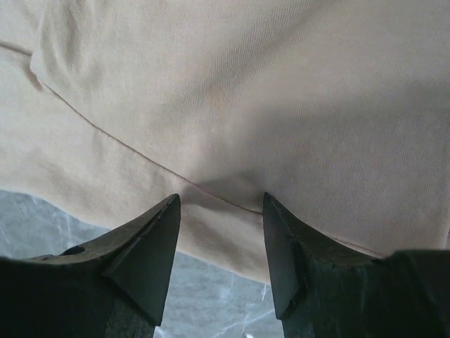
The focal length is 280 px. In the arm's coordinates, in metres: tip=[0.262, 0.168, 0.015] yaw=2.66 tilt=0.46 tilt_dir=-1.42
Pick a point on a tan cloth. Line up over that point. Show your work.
Tan cloth: at (311, 102)
Spot straight below the gripper: (226, 191)
Error right in the image ≈ 0.040 m
Error up in the image ≈ 0.053 m
Image right, in the arm's axes = (cos(yaw), sin(yaw)) = (cos(2.66), sin(2.66)) = (-0.886, 0.463)
Image up, in the arm's axes = (-sin(yaw), cos(yaw)) = (-0.463, -0.886)
Move = error right × image right + error up × image up = 0.040 × (-0.886, 0.463) + 0.053 × (-0.463, -0.886) = (-0.060, -0.028) m
Target = tip + move = (0.262, 0.168) + (-0.060, -0.028) = (0.202, 0.140) m
Length of the move = √((-0.060)² + (-0.028)²) = 0.066 m
Lined up already (within 0.02 m)? 0.066 ≥ 0.02, so no
